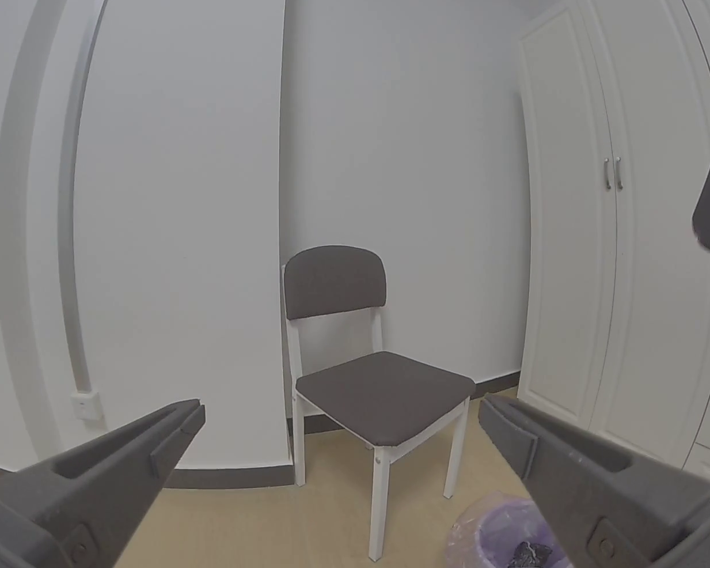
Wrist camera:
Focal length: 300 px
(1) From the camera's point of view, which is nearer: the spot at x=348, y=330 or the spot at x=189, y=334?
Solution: spot at x=189, y=334
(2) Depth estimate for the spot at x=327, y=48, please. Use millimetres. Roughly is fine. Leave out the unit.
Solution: 1006
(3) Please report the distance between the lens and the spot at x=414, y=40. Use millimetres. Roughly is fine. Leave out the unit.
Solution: 1108
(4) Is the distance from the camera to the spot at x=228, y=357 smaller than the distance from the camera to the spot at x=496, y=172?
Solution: Yes.
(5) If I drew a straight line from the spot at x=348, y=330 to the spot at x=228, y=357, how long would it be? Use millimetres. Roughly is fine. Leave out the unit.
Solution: 522
